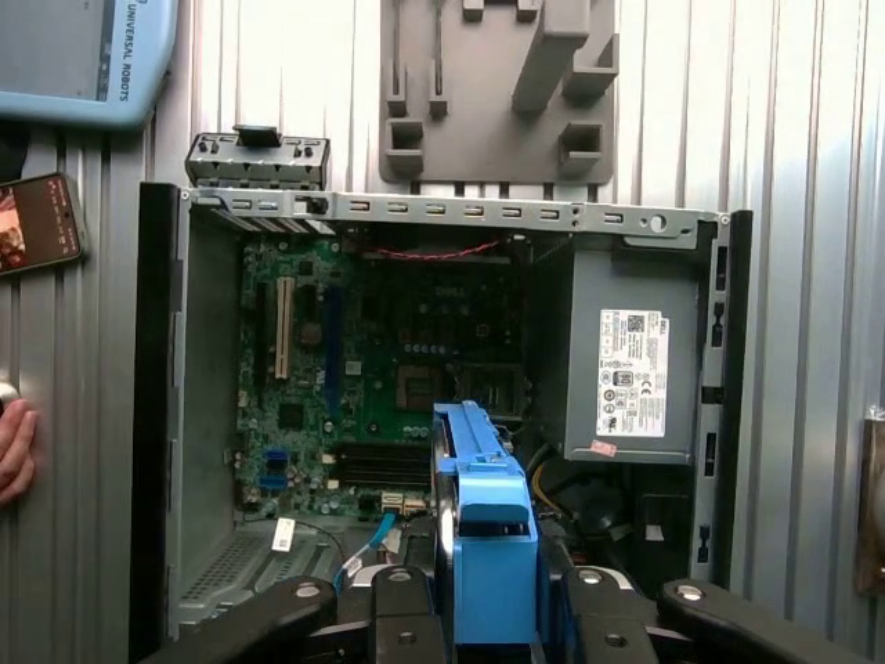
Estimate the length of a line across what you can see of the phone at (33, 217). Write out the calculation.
True size: about 7.6 cm
Edges: (25, 180), (43, 265)
Size in pixels = sqrt((43 - 25)^2 + (265 - 180)^2) = 87 px
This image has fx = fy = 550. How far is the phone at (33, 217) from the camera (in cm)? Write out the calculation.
Depth = focal length * true size / size in pixels = 550 * 7.6 / 87 = 48.0 cm
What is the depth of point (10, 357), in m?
0.486
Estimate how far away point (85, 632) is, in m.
0.493
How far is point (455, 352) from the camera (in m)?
0.470
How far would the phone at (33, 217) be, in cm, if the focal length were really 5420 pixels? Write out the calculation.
Depth = focal length * true size / size in pixels = 5420 * 7.6 / 87 = 473.5 cm
